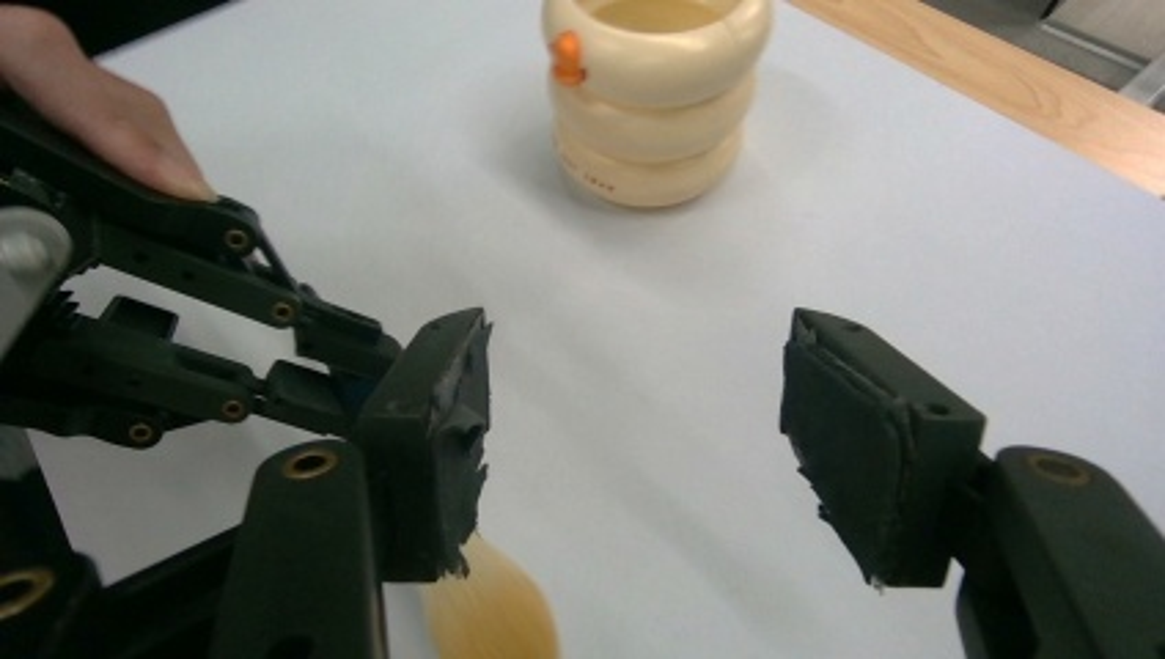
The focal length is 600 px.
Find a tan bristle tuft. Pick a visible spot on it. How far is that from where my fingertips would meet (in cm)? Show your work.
Where the fingertips would meet: pixel (628, 363), depth ≈ 11.2 cm
Tan bristle tuft: pixel (484, 616), depth ≈ 22.5 cm
Forward = object depth − fingertip depth = 22.5 − 11.2 = 11.3 cm
Right of the fingertips ≈ -4.5 cm
Down from the fingertips ≈ 10.2 cm
Total distance = √(forward² + right² + down²) = √(11.3² + (-4.5)² + 10.2²) = 15.9 cm
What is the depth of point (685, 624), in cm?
22.2
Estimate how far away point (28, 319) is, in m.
0.13
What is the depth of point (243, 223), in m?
0.15
